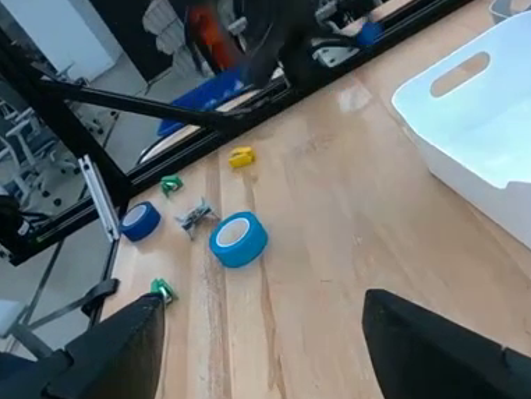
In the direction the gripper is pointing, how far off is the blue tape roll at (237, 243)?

34.4cm.

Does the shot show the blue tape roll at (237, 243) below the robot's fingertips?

No.

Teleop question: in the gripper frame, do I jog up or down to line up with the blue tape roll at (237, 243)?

Down.

